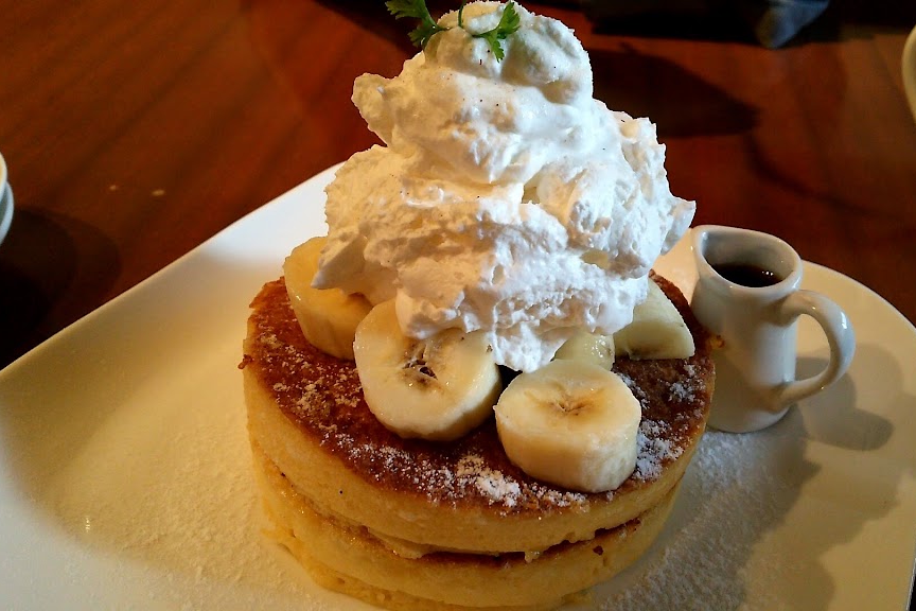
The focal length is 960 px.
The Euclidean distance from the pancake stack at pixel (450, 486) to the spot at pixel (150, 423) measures 4.0 inches.
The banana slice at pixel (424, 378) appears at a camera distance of 8.6 inches.
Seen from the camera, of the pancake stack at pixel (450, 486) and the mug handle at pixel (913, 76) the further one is the mug handle.
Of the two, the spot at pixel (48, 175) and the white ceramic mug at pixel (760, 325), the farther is the spot at pixel (48, 175).
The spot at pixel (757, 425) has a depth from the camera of 10.6 inches.
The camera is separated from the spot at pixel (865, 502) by 9.6 inches.
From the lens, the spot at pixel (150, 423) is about 10.5 inches away.
